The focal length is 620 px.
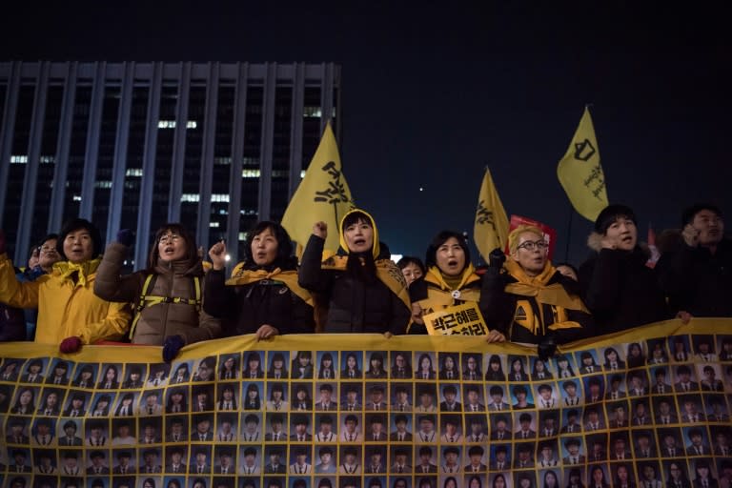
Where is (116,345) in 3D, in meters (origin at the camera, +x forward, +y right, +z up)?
(4.01, -1.62, -0.66)

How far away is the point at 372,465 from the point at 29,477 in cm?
202

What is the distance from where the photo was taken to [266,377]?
12.3 feet

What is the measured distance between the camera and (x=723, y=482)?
352 cm

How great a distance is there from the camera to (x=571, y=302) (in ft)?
14.6

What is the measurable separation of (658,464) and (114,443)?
318cm

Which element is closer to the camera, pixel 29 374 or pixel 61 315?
pixel 29 374

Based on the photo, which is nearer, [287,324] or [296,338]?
[296,338]

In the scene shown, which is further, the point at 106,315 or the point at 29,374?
the point at 106,315

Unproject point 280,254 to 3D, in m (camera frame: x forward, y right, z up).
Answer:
(4.89, -0.68, -0.08)

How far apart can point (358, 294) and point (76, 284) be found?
226 cm

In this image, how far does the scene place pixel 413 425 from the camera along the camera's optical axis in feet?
11.9

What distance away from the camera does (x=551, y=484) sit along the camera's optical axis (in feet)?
11.6

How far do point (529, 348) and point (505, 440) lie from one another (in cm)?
62

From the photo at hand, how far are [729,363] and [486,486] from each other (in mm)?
1705

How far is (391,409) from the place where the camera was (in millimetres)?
3664

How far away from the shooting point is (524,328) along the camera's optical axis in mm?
4324

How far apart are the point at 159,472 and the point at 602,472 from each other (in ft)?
8.46

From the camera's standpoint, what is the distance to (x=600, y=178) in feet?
34.5

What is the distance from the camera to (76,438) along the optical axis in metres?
3.69

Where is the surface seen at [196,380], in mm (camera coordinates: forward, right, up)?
(3777, -1038, -839)
